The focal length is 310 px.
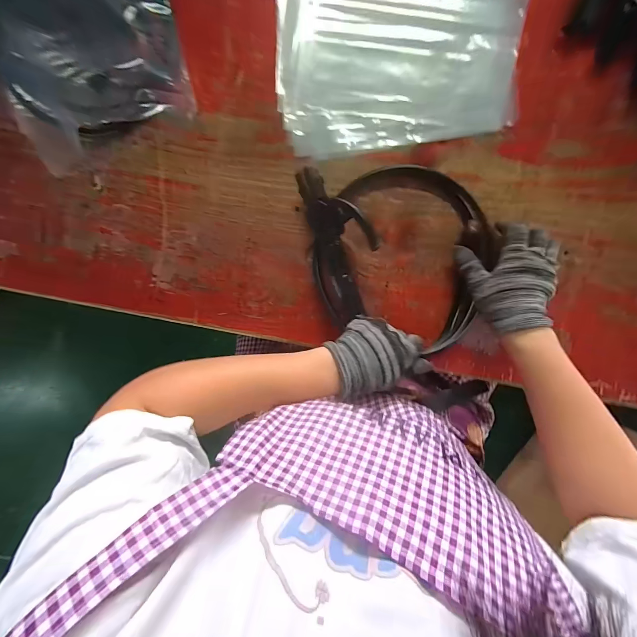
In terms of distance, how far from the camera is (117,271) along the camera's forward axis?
463mm

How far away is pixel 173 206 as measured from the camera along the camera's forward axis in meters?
0.44

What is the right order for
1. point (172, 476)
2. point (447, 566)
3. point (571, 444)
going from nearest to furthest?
1. point (447, 566)
2. point (172, 476)
3. point (571, 444)

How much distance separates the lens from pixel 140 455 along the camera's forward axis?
24.0cm

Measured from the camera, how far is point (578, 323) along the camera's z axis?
403mm

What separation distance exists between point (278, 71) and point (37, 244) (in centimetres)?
42.6

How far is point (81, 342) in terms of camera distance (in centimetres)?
137.7

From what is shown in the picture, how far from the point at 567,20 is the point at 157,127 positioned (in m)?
0.52

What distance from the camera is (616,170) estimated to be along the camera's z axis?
37.8 centimetres

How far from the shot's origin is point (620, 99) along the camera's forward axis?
0.37 metres

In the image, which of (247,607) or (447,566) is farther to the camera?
(447,566)

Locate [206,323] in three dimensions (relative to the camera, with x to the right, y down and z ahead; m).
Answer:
(-0.161, 0.008, 0.454)

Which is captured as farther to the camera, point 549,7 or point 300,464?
point 549,7

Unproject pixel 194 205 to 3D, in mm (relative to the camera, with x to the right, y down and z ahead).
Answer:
(-172, -157, 437)

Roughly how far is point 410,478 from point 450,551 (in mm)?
48

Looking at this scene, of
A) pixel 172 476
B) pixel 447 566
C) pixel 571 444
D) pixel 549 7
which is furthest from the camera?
pixel 549 7

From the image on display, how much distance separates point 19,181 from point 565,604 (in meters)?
0.75

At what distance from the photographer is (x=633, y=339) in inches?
15.86

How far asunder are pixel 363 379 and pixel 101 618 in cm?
24.7

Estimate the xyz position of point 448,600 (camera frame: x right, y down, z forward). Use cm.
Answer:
(7.6, 16.5, 18.4)

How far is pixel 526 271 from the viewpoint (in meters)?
0.34

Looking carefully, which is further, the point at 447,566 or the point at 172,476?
the point at 172,476

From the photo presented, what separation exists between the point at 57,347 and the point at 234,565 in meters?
1.60
